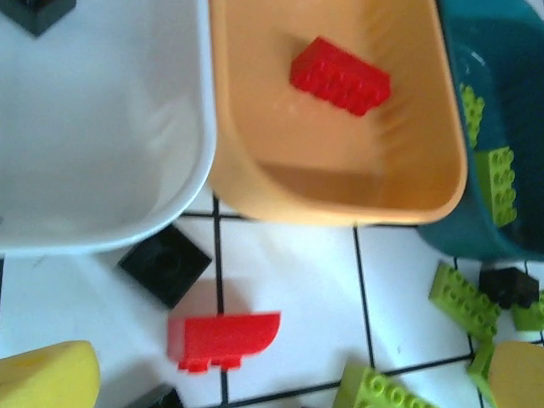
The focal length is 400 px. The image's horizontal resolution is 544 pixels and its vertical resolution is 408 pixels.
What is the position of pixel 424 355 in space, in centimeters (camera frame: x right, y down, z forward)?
(10.6, 10.5, 26.9)

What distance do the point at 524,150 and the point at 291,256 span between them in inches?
10.79

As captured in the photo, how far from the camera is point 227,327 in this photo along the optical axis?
0.586ft

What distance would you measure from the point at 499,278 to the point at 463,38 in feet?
0.78

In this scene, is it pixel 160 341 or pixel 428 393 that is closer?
pixel 160 341

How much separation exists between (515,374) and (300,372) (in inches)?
6.18

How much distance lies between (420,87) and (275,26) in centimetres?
11.1

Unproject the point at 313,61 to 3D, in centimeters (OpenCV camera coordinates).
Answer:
(2.6, -9.0, 25.4)

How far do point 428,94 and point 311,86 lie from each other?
0.08 meters

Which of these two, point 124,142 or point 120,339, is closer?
point 120,339

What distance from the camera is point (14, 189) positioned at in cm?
18.1

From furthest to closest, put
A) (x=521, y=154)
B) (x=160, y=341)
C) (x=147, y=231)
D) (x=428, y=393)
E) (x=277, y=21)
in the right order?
(x=521, y=154)
(x=277, y=21)
(x=428, y=393)
(x=160, y=341)
(x=147, y=231)

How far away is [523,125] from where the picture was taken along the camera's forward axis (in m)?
0.37

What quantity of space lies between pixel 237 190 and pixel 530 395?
0.15 meters

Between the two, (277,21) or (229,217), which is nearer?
(229,217)

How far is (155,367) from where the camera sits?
0.619 ft

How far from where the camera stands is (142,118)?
21.6 cm

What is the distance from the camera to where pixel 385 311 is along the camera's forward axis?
263mm

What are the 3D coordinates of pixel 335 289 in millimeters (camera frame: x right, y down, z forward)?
(40, 55, 249)

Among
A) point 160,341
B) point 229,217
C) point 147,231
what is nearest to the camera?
point 147,231

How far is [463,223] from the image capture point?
10.04 inches

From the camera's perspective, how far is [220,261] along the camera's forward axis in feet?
0.72

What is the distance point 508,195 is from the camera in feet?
1.04
